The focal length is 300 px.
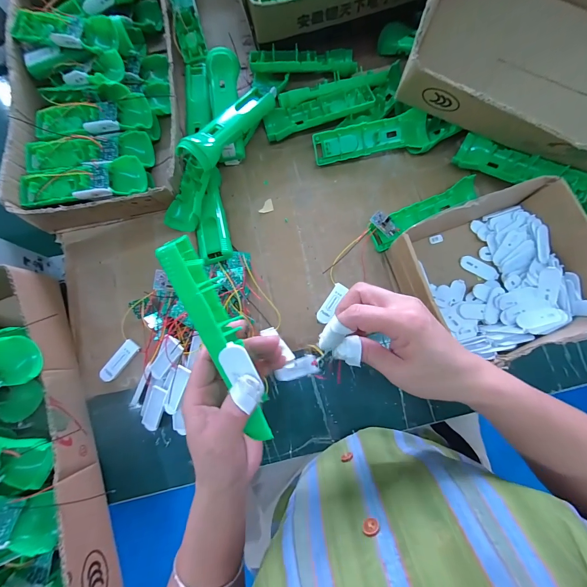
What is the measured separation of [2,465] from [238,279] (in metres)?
0.312

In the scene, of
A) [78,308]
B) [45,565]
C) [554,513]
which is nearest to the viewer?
[554,513]

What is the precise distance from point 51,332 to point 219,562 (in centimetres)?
32.1

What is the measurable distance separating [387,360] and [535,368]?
28.2 cm

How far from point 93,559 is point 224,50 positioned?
2.177 feet

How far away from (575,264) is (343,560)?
16.21 inches

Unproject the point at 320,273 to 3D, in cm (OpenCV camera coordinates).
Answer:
(3.7, -2.8, 40.5)

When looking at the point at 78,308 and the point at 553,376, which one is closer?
the point at 553,376

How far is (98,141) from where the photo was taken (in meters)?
0.405

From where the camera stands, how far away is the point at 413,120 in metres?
0.419

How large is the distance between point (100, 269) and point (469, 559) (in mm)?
493

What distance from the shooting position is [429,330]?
0.693 ft

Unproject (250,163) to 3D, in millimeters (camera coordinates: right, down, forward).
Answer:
(-67, -201, 456)

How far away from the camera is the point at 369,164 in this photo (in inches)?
17.33

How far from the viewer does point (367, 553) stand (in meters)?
0.197

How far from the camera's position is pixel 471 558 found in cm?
17.3

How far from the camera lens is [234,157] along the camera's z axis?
0.430 metres

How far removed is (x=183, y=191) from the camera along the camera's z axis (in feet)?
1.320

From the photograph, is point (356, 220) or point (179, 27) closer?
point (356, 220)

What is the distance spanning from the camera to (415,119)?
0.418 meters

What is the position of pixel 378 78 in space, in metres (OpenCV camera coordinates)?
(0.126, -0.320, 0.439)

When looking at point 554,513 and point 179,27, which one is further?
point 179,27

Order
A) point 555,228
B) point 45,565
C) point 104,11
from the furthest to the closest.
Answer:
point 104,11 > point 555,228 > point 45,565
